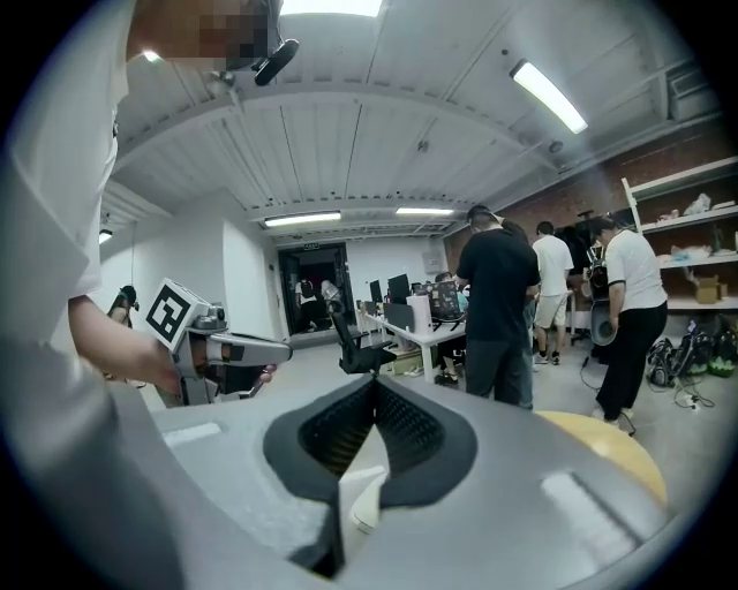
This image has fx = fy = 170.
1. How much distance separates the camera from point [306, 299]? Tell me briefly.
The camera is 4.43 metres from point [306, 299].
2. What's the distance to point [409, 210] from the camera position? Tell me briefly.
Somewhere near 2.90 metres.
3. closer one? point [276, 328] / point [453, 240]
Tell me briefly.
Point [276, 328], it seems.
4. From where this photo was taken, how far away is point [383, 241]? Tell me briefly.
It's roughly 4.73 metres from the lens.
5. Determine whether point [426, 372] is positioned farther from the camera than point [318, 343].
nope
